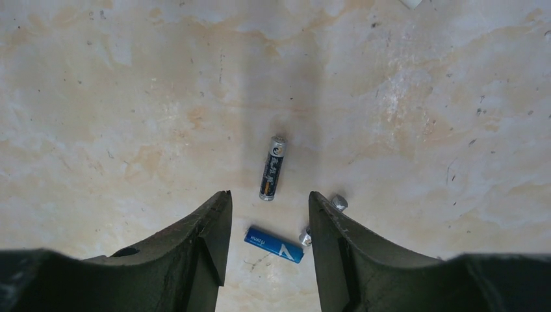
how far is the dark battery @ (276, 153) away from the gripper tips
A rough figure will do. 29 mm.
How far do I shift left or right to line up with the blue battery @ (290, 251)? A rough figure will do. 14 mm to the right.
